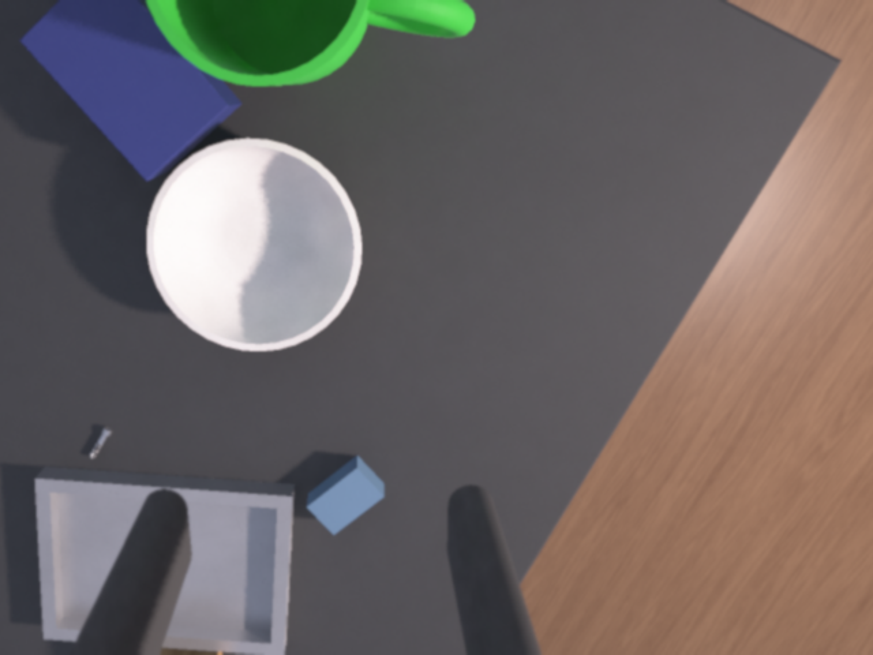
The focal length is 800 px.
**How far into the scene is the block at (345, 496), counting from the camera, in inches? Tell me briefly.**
About 15.2 inches from the camera.

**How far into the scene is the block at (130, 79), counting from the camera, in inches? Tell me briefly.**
About 12.2 inches from the camera.

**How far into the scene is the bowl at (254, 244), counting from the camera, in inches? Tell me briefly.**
About 14.2 inches from the camera.

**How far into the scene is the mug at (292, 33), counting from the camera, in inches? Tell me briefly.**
About 13.1 inches from the camera.

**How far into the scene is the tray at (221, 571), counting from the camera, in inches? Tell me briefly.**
About 16.2 inches from the camera.

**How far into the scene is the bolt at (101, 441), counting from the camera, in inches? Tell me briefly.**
About 15.4 inches from the camera.

